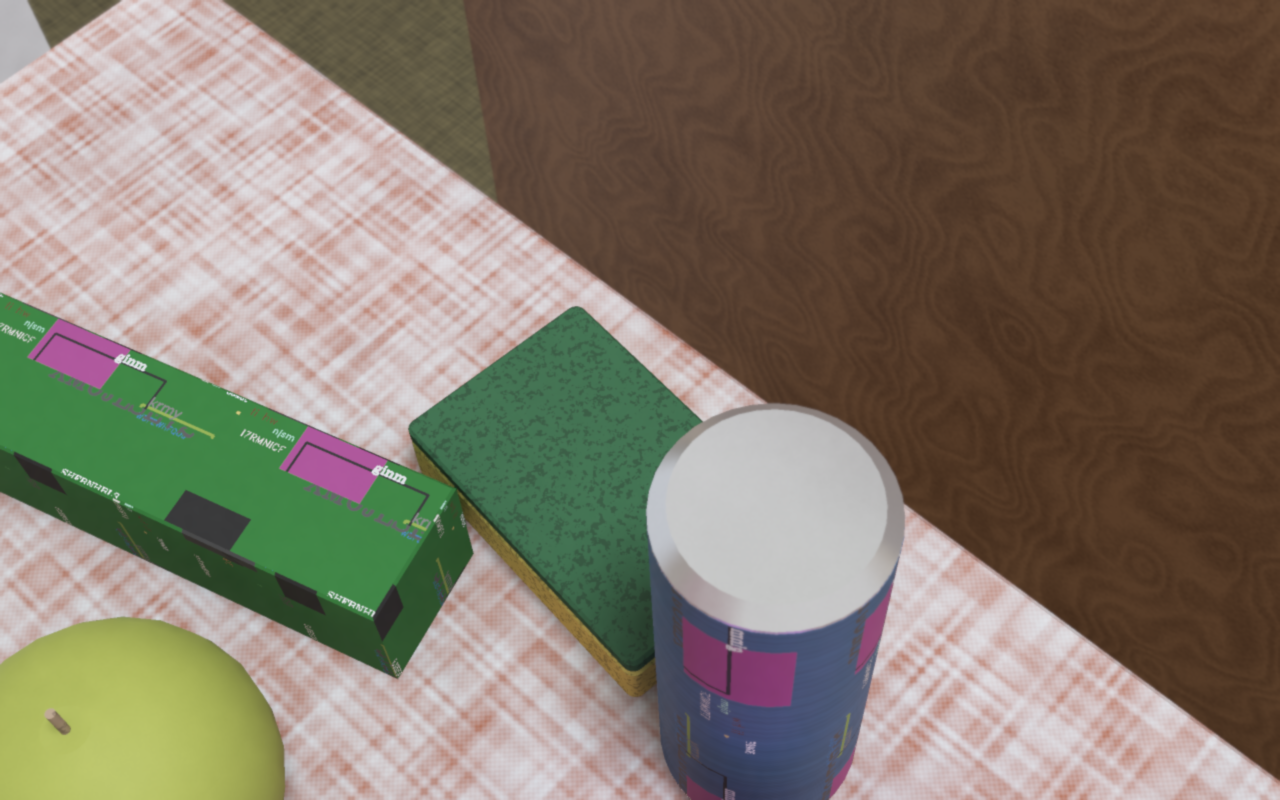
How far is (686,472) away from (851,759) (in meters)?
0.129

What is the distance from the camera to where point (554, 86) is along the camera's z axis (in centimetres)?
76.9

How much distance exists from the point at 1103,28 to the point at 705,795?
0.261 metres

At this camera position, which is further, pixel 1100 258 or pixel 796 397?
pixel 796 397

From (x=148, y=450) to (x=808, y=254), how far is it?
0.340 m

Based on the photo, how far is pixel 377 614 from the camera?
16.60 inches

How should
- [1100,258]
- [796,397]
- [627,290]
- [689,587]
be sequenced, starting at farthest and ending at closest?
[627,290]
[796,397]
[1100,258]
[689,587]

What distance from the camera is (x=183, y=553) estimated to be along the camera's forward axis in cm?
45.2

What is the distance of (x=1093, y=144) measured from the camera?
532mm

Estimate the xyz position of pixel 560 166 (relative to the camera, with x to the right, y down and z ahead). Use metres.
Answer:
(-0.040, -0.118, 0.820)

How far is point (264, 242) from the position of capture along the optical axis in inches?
21.22

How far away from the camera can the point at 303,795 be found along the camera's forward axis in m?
0.438

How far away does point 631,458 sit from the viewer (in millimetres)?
461

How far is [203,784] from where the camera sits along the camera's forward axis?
375mm

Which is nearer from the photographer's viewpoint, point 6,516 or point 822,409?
point 6,516

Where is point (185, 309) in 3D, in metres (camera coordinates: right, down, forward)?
(-0.147, -0.029, 0.525)

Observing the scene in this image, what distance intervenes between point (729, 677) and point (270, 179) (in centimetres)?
28.9
